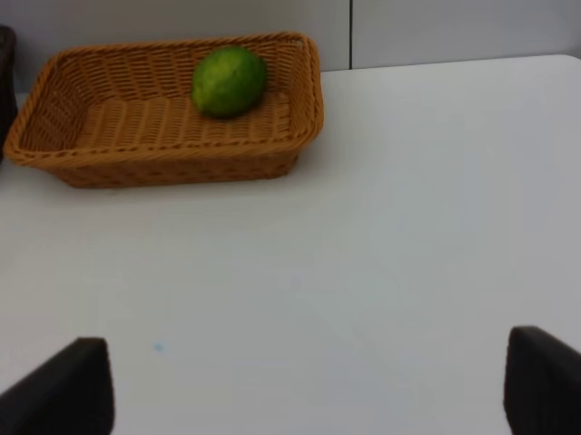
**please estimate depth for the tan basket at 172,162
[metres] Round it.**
About 0.51 metres from the camera.

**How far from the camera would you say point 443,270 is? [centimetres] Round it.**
46 centimetres.

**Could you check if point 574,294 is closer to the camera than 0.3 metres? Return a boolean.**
false

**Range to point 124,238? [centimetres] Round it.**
Around 51 centimetres.

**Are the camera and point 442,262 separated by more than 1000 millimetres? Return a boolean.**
false

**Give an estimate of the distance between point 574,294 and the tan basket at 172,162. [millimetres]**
359 millimetres or so.

